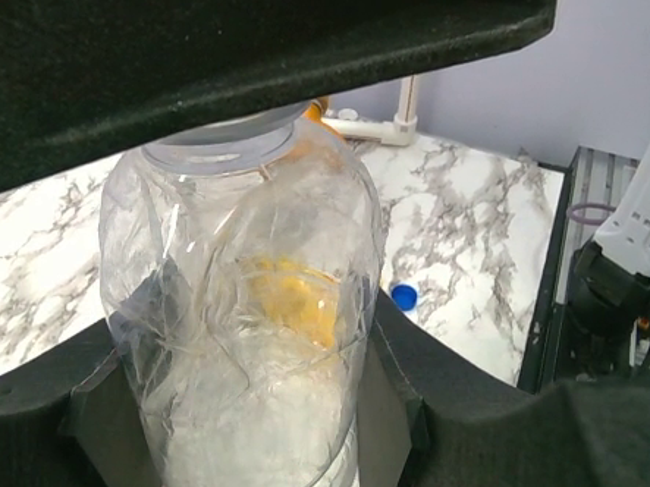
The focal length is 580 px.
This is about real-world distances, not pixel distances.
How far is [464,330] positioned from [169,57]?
0.637 m

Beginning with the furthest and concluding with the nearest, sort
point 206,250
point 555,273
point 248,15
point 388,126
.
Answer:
point 388,126
point 555,273
point 206,250
point 248,15

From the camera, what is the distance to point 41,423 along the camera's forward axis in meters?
0.063

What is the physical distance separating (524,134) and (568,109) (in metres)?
0.076

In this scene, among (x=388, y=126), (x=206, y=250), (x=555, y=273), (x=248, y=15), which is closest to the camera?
(x=248, y=15)

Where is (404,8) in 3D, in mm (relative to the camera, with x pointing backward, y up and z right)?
(-73, 31, 10)

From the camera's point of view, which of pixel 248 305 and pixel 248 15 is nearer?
pixel 248 15

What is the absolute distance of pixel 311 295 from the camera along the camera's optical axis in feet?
0.317

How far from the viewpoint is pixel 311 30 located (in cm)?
6.9

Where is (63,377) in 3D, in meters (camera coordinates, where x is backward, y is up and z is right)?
(-0.081, -0.019, -0.038)

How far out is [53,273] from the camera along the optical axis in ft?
2.286

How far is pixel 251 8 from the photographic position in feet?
0.208

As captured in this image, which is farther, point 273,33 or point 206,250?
point 206,250

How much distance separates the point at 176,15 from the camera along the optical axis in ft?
0.193

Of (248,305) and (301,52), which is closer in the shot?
(301,52)

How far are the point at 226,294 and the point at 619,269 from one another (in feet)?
1.780

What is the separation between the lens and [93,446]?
0.247 feet

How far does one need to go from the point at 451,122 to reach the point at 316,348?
2.852 ft

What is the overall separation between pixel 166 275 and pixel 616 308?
596 mm

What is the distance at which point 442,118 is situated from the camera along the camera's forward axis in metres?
0.918

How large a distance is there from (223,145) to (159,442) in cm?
5.4

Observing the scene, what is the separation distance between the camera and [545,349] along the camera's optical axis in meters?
0.649

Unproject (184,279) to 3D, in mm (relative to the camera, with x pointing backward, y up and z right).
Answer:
(-91, -6, -23)
